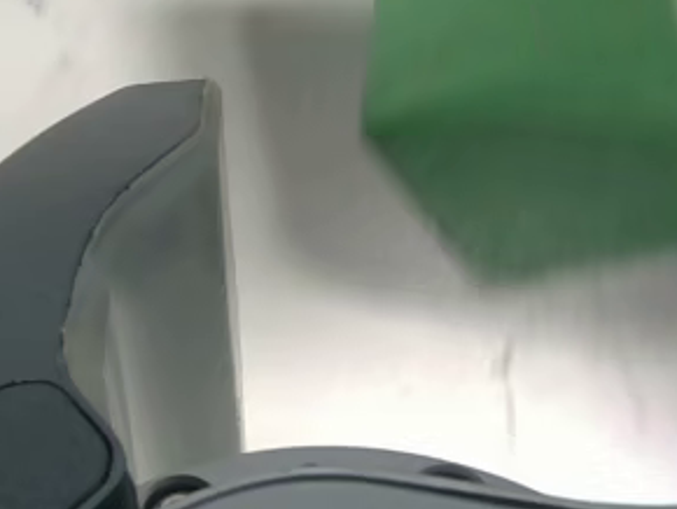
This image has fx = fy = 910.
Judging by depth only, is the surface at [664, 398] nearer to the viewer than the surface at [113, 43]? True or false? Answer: False
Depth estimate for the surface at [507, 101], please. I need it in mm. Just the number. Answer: 106
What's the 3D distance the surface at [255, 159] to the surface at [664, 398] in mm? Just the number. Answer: 120
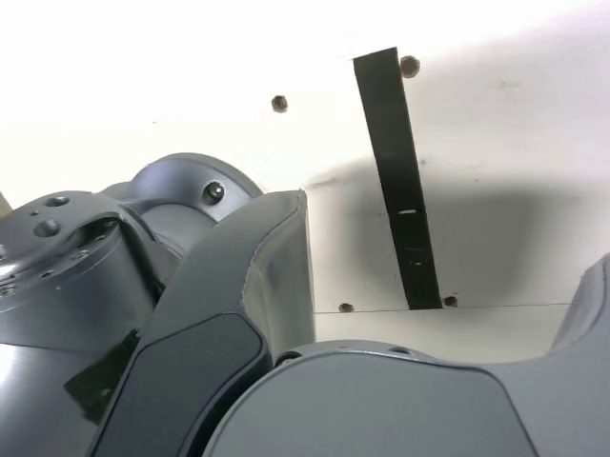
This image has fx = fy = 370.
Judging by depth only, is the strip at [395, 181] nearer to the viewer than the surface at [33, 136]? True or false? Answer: True
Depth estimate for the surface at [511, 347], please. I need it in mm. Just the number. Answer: 227
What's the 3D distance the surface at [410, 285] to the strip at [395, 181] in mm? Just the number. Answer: 68
